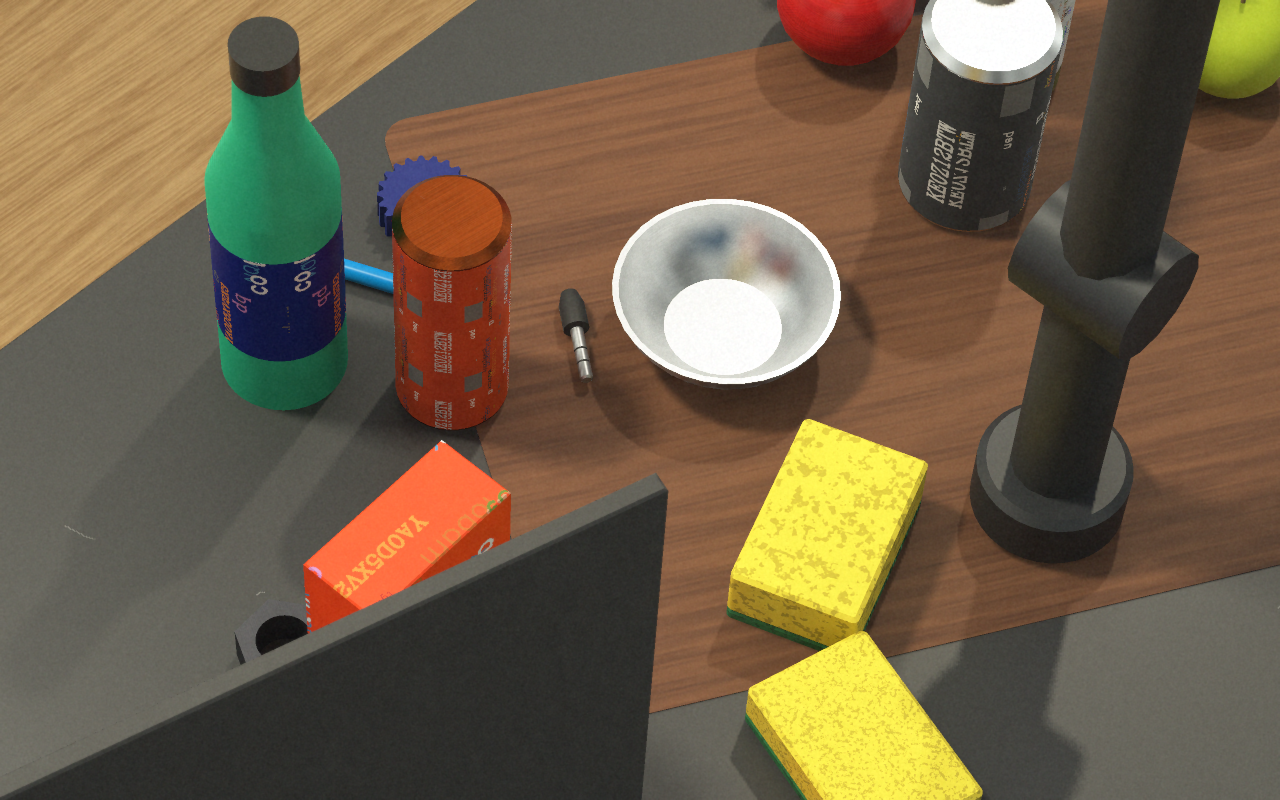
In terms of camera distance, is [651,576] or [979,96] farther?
[979,96]

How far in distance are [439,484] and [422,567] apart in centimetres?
4.0

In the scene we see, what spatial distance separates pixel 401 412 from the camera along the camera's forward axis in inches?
68.16

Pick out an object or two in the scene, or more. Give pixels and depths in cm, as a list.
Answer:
- bowl (726, 293): 177.2 cm

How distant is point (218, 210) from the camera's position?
1620 mm

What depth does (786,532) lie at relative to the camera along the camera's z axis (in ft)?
5.442

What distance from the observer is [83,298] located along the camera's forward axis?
1761 millimetres

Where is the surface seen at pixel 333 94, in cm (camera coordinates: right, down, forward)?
(-24.3, -24.3, 293.2)

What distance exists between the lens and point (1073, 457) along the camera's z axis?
164.8 cm

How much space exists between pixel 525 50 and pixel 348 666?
73.7 cm

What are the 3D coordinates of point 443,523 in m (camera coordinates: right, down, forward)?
(-0.079, 0.050, 1.486)

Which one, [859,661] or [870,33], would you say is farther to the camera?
[870,33]

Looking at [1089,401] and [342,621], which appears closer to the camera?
[342,621]

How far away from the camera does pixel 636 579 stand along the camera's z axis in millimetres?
1228

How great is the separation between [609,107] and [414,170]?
0.111 meters

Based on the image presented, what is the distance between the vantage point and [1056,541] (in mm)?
1678

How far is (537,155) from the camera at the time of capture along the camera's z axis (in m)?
1.820

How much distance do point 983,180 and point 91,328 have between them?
43.1cm
